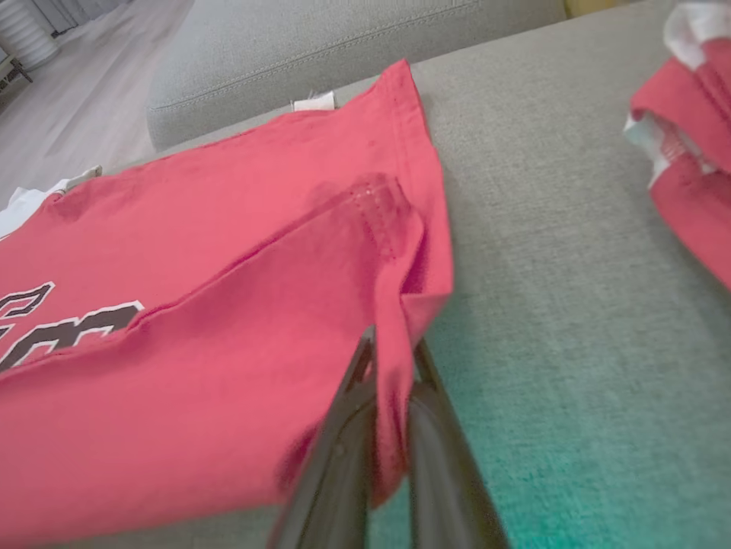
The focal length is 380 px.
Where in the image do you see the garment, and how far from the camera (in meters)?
(150, 328), 0.142 meters

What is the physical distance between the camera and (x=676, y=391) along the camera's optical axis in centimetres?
9.9

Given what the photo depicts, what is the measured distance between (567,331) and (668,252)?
0.158 ft

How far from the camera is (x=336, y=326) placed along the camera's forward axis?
4.89 inches

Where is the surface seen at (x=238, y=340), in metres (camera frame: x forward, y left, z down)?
(0.136, 0.045, 0.024)

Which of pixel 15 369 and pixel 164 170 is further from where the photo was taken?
pixel 164 170

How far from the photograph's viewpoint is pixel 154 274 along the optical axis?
0.191 meters

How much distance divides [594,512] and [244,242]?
0.554 feet

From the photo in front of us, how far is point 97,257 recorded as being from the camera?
0.729ft

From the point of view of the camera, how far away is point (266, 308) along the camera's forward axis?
5.19 inches

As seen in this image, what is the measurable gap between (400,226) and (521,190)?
74 millimetres

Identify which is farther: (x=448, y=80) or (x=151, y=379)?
(x=448, y=80)

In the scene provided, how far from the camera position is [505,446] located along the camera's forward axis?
4.05 inches

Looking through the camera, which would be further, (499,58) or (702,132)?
(499,58)

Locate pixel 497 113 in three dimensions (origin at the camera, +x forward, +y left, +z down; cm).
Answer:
(20.1, -7.0, -8.5)

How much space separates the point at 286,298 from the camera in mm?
129

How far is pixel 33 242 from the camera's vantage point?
0.263 metres

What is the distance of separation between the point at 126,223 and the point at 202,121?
30.0 cm
